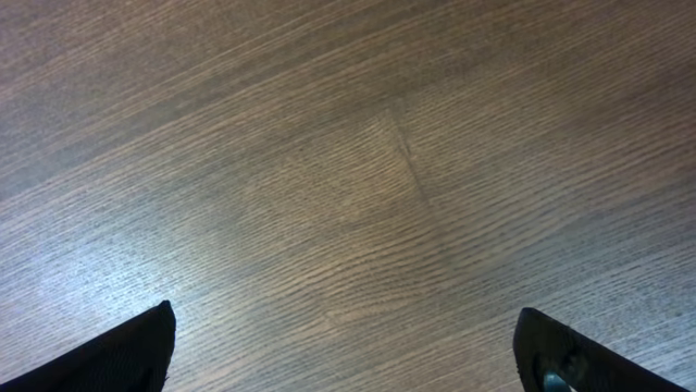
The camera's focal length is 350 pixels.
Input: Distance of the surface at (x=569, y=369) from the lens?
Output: The camera is 7 cm from the surface at (x=569, y=369).
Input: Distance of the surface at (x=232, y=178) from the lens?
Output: The camera is 20 cm from the surface at (x=232, y=178).
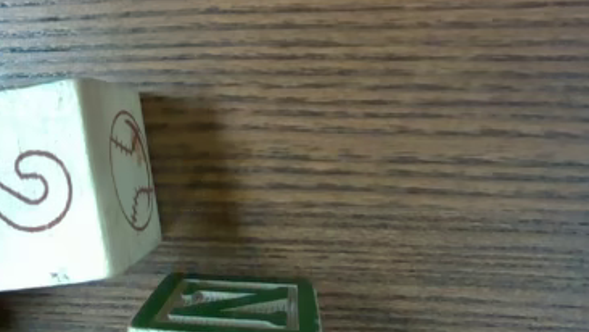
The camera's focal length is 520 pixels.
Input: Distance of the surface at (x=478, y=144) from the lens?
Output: The camera is 10 cm from the surface at (x=478, y=144).
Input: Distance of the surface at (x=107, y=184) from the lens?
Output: The camera is 8 cm from the surface at (x=107, y=184).
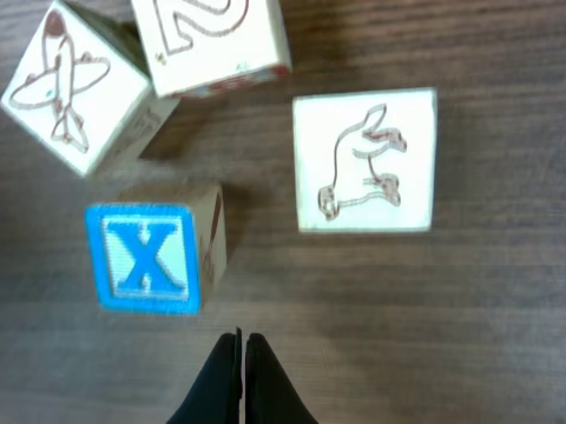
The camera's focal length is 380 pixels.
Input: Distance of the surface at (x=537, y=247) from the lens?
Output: The camera is 12 cm from the surface at (x=537, y=247).
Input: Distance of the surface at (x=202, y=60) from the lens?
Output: The camera is 8 cm from the surface at (x=202, y=60).
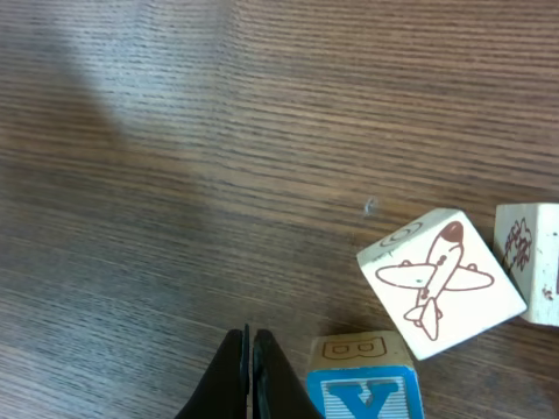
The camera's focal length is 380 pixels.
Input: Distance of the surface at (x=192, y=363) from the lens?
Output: The camera is 15 cm from the surface at (x=192, y=363).
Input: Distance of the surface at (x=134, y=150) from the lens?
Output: The camera is 15 cm from the surface at (x=134, y=150).
